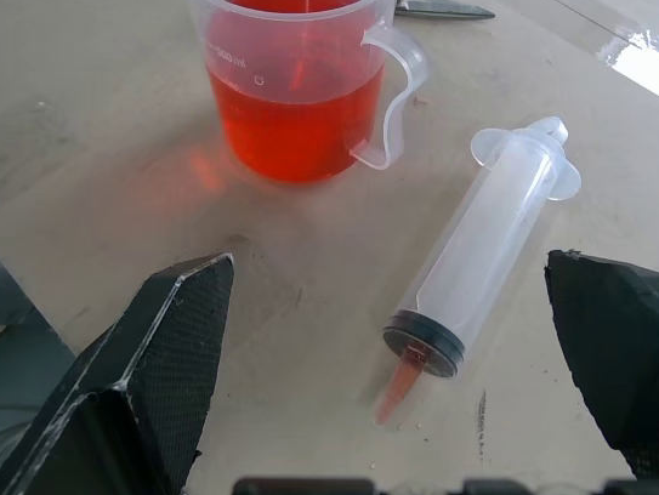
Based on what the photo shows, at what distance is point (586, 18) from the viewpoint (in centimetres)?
30.1

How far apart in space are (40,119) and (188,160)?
0.087 meters

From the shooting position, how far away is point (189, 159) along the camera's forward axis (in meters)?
0.244

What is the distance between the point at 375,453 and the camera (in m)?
0.179

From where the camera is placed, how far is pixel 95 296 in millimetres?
210

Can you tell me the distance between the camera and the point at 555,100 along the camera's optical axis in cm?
26.0

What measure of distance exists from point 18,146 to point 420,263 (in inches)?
8.34

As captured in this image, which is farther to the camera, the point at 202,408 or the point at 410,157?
the point at 410,157

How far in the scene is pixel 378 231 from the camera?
0.220 meters

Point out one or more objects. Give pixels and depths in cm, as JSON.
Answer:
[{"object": "syringe", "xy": [487, 240], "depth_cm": 20.8}]

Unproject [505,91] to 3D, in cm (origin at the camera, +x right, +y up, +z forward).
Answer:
(9.8, 8.7, 26.3)

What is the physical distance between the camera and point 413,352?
0.621 ft

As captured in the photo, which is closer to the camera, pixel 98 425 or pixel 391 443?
pixel 98 425

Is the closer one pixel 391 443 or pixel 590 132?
pixel 391 443

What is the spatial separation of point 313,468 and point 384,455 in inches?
1.05

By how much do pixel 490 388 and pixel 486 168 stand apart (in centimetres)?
10.6

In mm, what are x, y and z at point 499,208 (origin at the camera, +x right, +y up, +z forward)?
(78, 18, 217)

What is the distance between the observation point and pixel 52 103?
0.855 ft
